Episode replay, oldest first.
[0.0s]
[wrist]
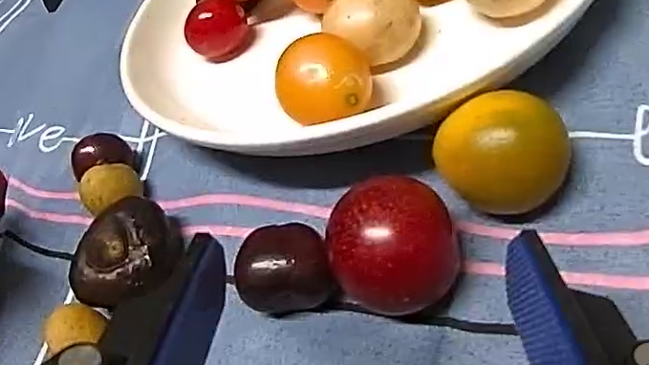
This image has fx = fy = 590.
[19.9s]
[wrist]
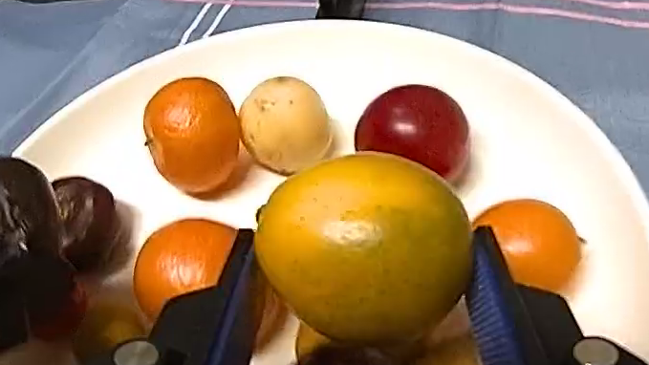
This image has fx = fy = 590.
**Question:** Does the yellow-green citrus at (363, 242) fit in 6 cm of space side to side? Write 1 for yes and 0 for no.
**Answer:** 1

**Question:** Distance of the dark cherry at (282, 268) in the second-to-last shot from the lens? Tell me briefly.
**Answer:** I'd estimate 17.1 cm.

